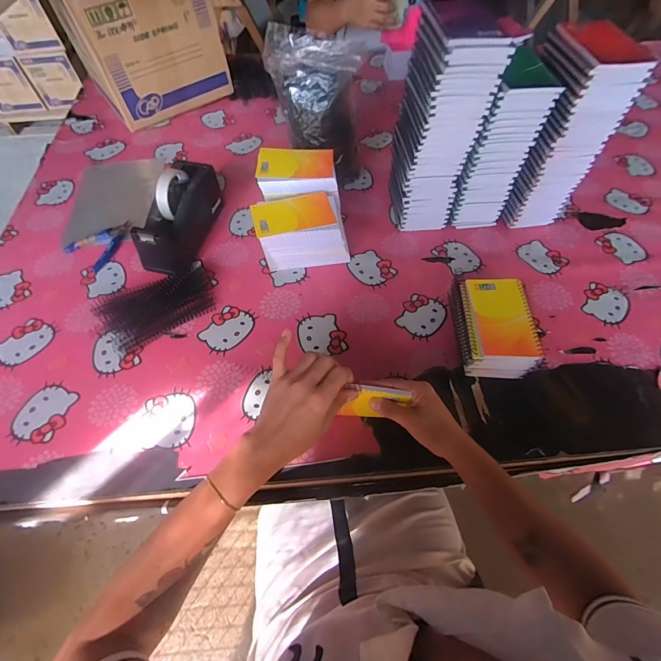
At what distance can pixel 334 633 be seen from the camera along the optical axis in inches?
10.67

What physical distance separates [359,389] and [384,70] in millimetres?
1063

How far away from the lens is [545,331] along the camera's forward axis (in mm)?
599

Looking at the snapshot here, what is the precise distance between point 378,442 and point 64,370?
1.580 ft

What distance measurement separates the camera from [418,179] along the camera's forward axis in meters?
0.62

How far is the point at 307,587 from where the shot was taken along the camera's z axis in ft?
1.75

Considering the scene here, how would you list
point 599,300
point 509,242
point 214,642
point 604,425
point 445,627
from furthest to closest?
point 214,642 > point 509,242 > point 599,300 > point 604,425 > point 445,627

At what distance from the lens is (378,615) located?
1.020ft

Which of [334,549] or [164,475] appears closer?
[164,475]

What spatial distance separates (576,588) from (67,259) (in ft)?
2.92

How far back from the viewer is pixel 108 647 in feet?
0.96

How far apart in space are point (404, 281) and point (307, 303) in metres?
0.18

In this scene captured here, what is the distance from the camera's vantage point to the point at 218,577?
1166 mm

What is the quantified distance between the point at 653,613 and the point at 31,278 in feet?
3.10

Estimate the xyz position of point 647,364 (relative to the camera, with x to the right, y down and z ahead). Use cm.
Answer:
(50.2, 5.3, 57.3)

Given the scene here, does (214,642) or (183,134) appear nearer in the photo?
(183,134)

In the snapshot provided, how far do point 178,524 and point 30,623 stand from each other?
1317 millimetres

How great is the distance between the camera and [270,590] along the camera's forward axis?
1.782 ft

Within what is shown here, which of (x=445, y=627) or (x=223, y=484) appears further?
(x=223, y=484)

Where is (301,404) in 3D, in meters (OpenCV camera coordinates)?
(-0.031, 0.080, 0.391)

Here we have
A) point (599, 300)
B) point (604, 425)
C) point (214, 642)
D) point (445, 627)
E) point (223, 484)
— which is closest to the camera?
point (445, 627)

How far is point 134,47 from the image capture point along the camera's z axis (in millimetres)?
780

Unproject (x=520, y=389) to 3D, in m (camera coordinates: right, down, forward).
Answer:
(0.282, 0.088, 0.536)
